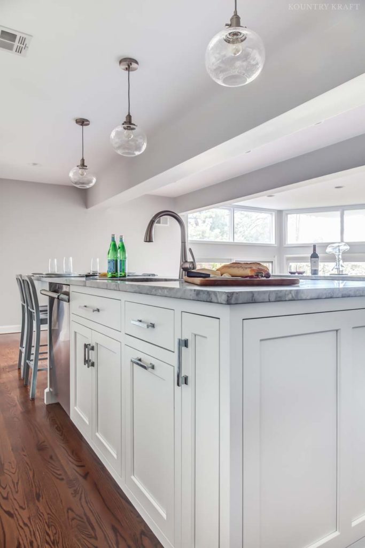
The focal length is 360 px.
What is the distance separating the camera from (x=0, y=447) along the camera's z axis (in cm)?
199

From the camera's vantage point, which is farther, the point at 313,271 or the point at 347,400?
the point at 313,271

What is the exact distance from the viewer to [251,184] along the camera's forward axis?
570cm

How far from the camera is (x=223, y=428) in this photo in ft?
3.04

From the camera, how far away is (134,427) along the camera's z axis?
4.63 ft

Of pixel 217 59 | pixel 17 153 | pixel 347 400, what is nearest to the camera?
pixel 347 400

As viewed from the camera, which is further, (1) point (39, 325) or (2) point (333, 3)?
(1) point (39, 325)

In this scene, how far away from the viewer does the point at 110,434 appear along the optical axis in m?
1.63

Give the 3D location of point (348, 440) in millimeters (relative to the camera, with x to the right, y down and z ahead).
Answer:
(523, 526, 1146)

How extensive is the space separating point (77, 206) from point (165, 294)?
19.6ft

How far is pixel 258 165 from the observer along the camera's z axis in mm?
5305

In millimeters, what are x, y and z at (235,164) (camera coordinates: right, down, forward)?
(763, -1569, 5180)

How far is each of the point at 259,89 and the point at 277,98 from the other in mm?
226

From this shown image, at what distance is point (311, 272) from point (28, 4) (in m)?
3.35

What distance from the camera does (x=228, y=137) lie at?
3.18 metres

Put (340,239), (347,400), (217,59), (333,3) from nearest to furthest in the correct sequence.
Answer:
(347,400)
(217,59)
(333,3)
(340,239)

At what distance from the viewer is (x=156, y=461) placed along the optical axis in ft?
4.08

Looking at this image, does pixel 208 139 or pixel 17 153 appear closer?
pixel 208 139

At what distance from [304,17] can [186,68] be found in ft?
3.15

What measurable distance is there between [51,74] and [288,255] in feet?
23.4

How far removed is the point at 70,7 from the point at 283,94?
1.52 m

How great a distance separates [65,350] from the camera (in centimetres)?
234

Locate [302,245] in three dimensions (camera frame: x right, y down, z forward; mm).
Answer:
(2884, -689, 8734)
